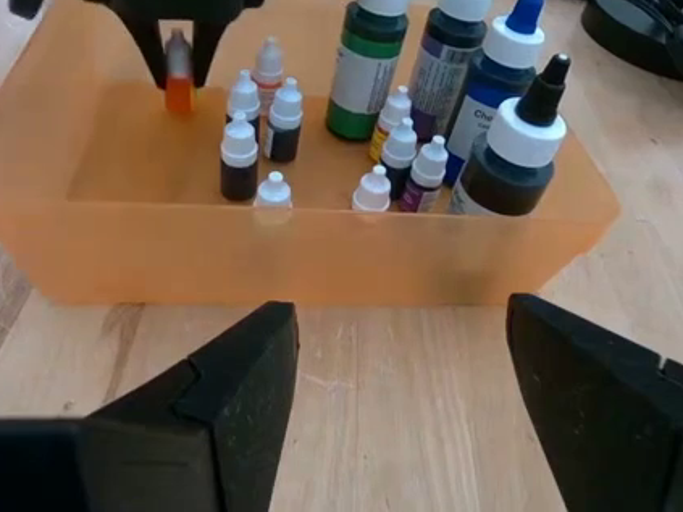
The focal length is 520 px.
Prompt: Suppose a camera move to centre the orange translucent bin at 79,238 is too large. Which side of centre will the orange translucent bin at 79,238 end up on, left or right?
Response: right

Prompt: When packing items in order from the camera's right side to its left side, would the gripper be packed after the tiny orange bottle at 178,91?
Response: no

